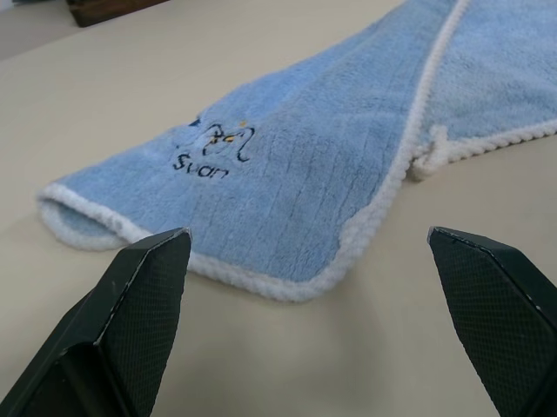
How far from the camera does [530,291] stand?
0.208ft

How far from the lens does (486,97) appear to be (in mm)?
210

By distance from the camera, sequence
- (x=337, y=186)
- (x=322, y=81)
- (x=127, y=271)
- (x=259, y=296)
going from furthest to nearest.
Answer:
1. (x=322, y=81)
2. (x=337, y=186)
3. (x=259, y=296)
4. (x=127, y=271)

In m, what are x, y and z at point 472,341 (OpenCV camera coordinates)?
(0.046, 0.031, 0.080)

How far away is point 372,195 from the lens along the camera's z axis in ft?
0.56

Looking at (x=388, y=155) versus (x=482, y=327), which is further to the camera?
(x=388, y=155)

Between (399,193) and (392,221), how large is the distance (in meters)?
0.02

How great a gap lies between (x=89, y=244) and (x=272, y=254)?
9.5 cm

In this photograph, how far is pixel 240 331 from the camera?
136mm

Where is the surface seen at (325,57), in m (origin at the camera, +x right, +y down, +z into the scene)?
(0.036, -0.116, 0.260)

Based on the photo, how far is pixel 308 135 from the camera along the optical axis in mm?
196

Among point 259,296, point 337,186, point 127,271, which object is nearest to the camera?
point 127,271

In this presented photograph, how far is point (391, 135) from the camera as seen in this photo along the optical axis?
7.65 inches

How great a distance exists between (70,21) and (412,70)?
0.43 m

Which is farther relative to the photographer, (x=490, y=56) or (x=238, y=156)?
(x=490, y=56)

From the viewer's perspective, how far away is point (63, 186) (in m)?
0.19

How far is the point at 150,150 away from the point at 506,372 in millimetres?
203

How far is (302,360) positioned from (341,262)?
0.147 feet

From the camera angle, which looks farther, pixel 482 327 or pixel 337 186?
pixel 337 186

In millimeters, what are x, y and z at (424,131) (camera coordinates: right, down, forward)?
(84, -45, 197)

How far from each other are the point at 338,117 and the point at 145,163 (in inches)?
4.68

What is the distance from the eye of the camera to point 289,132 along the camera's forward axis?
0.20 meters

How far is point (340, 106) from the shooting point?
21.1 cm
